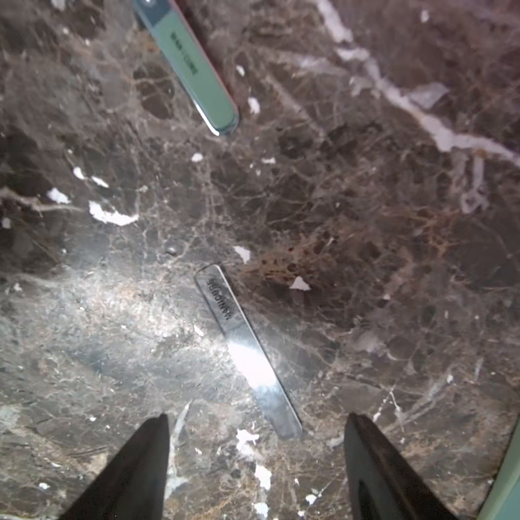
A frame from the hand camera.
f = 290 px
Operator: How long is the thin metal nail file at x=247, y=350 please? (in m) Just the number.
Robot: 0.091
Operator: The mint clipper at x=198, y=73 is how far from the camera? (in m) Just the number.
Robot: 0.106
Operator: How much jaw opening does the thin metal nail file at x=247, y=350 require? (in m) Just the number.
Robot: 0.016
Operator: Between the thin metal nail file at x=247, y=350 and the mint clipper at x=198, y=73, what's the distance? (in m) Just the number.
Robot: 0.109
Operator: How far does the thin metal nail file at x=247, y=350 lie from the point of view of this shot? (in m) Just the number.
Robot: 0.137
